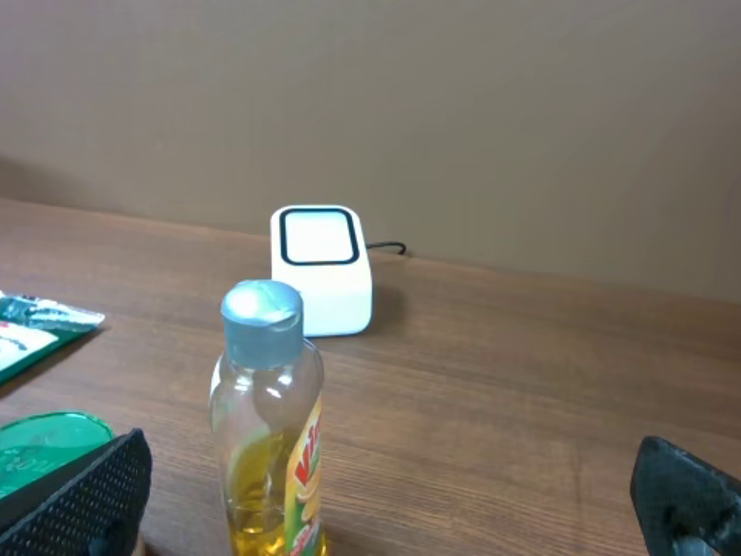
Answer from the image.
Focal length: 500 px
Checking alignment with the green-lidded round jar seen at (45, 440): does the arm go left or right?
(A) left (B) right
A

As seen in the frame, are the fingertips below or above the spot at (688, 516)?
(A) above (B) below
A

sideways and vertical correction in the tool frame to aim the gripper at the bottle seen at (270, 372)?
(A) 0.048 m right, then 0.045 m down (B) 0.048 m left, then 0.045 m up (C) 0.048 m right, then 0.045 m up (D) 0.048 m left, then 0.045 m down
D

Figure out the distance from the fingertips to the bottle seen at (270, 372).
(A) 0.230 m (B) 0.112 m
B

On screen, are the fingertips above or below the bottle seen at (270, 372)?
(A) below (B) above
A

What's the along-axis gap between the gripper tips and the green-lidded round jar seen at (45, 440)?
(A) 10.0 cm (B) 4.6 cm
A

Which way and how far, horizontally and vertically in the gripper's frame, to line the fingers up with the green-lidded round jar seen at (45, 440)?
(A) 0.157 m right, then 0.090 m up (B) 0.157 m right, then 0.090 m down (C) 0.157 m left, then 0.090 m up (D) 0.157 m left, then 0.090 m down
D

